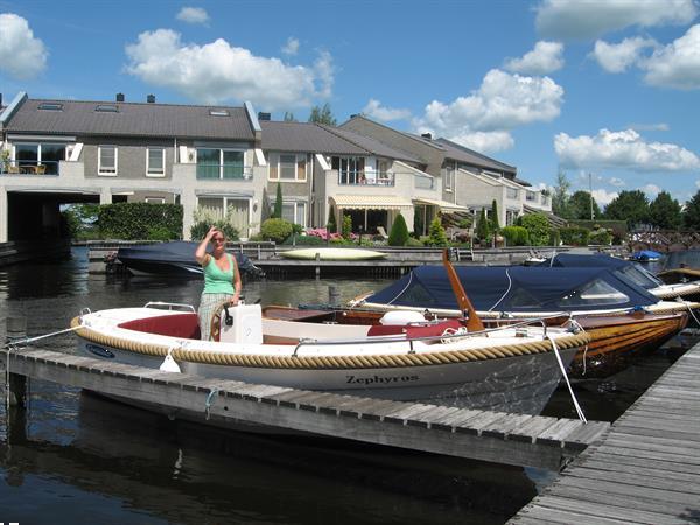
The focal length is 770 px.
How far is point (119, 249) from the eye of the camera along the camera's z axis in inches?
1391

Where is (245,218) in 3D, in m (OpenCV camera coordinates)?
(-5.95, -2.49, 43.62)

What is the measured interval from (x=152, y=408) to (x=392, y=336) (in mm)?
3710

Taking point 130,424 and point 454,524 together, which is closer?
point 454,524

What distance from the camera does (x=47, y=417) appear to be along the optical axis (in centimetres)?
1095

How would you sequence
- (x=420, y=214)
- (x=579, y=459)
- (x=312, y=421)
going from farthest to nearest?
(x=420, y=214) > (x=312, y=421) > (x=579, y=459)

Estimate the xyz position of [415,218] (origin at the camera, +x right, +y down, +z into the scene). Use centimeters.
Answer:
(454, -301, 5272)

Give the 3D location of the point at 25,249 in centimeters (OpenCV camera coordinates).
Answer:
(-1849, -76, 4356)

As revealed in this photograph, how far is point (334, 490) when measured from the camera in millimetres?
8305

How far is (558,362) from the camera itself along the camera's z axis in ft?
29.3

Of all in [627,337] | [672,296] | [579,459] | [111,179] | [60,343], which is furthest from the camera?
[111,179]

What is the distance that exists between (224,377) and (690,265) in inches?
1514

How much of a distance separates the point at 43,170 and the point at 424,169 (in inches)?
1154

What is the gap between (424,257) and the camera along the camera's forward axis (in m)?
41.0

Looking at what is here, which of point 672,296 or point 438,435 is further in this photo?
point 672,296

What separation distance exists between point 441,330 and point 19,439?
224 inches

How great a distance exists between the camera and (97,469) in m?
8.98

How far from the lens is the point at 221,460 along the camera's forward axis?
9281mm

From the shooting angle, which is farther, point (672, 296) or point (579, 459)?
point (672, 296)

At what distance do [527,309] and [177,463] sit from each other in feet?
25.5

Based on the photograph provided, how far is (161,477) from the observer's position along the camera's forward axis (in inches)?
344

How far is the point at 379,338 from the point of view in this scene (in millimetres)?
9422

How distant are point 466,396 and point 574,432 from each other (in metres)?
1.75
